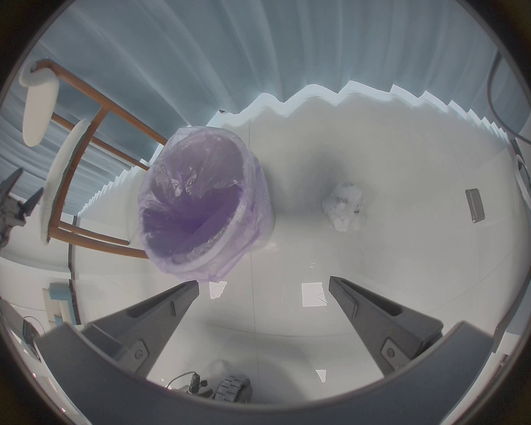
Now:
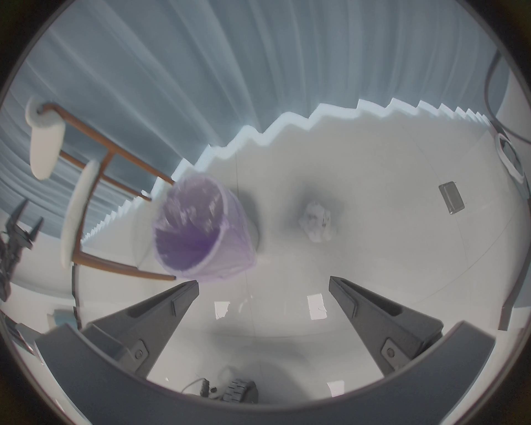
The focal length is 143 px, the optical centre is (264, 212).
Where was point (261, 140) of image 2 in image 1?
[281, 110]
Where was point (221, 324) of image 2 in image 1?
[218, 314]
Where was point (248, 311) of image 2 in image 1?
[250, 303]
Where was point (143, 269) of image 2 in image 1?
[134, 245]
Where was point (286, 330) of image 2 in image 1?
[292, 328]
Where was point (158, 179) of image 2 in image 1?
[158, 146]
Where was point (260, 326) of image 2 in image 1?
[262, 321]
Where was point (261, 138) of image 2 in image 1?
[281, 108]
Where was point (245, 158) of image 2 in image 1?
[260, 127]
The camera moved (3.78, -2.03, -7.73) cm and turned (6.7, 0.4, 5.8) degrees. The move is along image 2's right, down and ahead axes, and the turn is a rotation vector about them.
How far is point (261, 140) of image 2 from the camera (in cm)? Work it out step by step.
Same point in image 1: (281, 110)
Lens distortion: too large to triangulate
Depth ≈ 63.1 cm
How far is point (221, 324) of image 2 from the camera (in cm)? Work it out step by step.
Same point in image 1: (218, 314)
Lens distortion: too large to triangulate
Depth ≈ 40.6 cm
